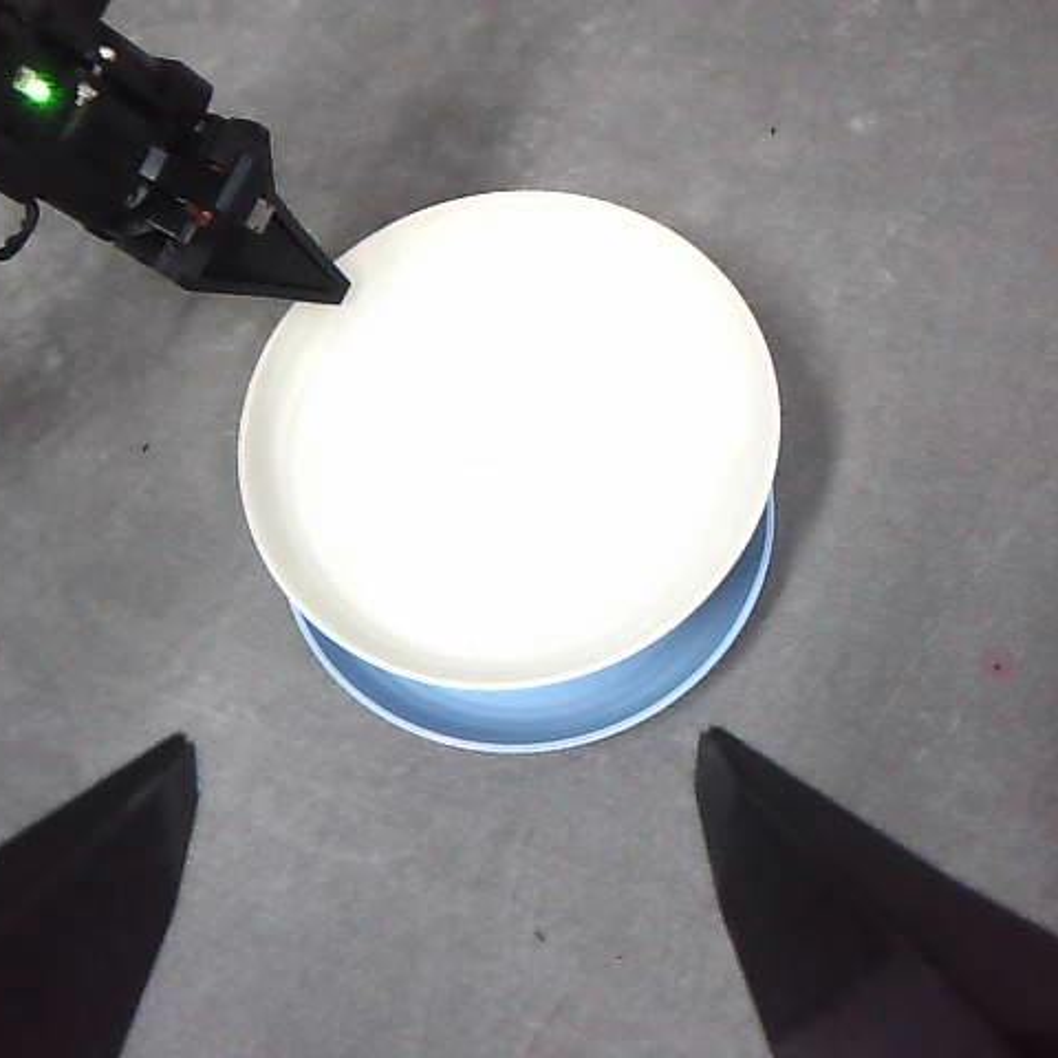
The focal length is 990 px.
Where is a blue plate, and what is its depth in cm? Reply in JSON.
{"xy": [583, 710], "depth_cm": 37.3}
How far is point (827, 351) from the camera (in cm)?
43.2
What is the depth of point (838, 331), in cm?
43.5
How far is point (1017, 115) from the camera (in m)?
0.47
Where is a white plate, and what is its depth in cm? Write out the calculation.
Pixel: (508, 452)
Edge pixels: (322, 629), (699, 252)
Apparent size = √((699 − 322)² + (629 − 252)²) = 533 px
Real size ≈ 20.7 cm
Depth = focal length × real size ÷ apparent size = 990 × 20.7 ÷ 533 = 38.4 cm
